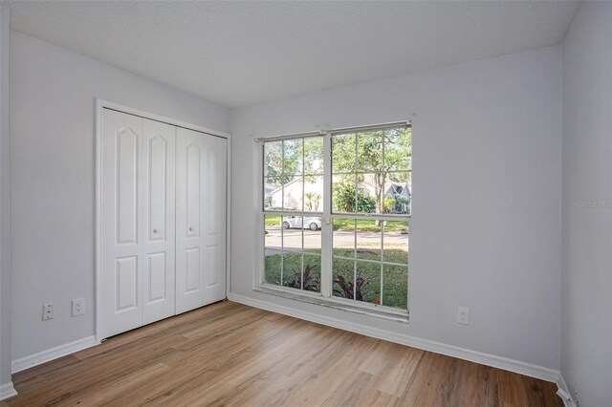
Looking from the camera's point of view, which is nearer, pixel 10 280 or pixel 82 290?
pixel 10 280

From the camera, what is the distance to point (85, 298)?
2.67 meters

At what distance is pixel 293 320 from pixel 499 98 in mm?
2872

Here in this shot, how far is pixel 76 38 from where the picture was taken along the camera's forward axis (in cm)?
238

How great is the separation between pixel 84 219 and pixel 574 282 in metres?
3.68

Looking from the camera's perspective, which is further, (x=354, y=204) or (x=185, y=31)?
(x=354, y=204)

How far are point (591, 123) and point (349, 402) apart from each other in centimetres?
216

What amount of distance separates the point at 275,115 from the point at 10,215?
2560mm

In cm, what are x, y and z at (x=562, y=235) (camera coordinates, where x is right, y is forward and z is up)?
(186, 224, -23)

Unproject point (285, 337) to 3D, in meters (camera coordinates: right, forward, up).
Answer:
(-0.20, 2.96, -1.28)

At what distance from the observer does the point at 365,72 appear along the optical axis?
2865 mm

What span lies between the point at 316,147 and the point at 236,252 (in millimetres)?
1714

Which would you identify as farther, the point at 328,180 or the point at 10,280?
the point at 328,180

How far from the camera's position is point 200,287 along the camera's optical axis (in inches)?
147

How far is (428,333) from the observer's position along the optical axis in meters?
2.77

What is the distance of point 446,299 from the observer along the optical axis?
2.70 metres

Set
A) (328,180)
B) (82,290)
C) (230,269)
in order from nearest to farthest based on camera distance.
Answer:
(82,290), (328,180), (230,269)

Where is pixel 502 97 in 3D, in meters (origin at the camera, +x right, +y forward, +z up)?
(1.57, 2.48, 0.85)

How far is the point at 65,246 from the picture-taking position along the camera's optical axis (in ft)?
8.32

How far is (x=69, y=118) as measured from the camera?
257 cm

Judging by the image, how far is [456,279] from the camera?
2658 millimetres

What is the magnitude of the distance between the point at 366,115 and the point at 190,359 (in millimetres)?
2708

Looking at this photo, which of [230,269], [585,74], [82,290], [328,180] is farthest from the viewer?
[230,269]
